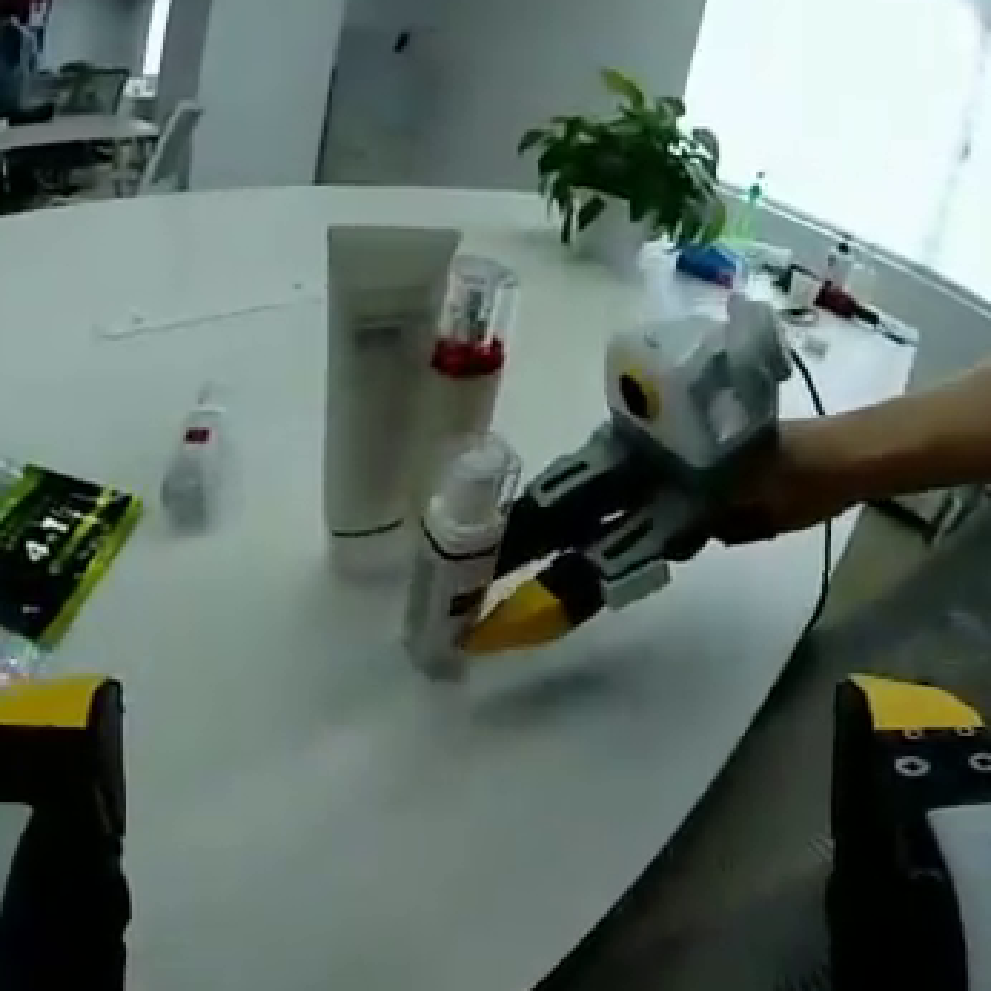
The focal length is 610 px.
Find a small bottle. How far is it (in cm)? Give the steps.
Position in the image: (465, 516)
Edge pixels: (419, 545), (494, 563)
Size in the image = √((494 − 419)² + (563 − 545)²) = 77 px
Physical size ≈ 3.2 cm
Depth = focal length × physical size / size in the image = 610 × 3.2 / 77 = 25.4 cm
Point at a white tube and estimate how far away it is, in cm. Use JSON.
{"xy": [390, 273], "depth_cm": 24.3}
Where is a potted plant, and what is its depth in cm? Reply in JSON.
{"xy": [625, 179], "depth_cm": 96.8}
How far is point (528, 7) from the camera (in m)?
2.527
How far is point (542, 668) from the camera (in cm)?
29.0
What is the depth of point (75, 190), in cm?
266.1
